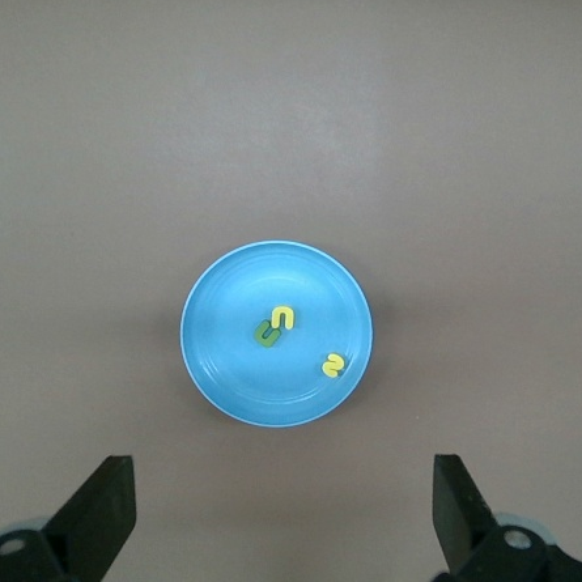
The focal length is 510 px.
* **the blue plate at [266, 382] forward offset from the gripper tips along the approach axis:** 38 cm
* **TCP lateral offset to the blue plate:** 5 cm to the left
